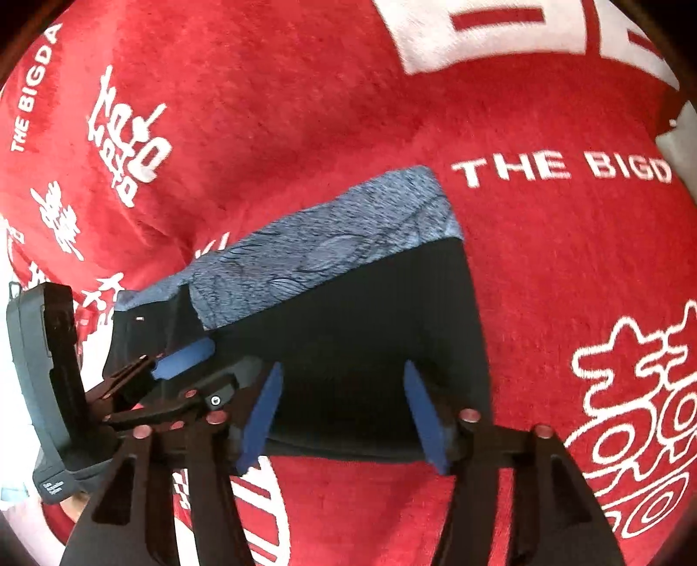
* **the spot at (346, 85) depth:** 5.7 inches.
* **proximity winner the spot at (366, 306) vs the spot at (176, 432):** The spot at (176, 432).
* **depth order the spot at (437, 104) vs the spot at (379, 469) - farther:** The spot at (437, 104).
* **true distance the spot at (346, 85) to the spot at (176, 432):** 8.4 inches.
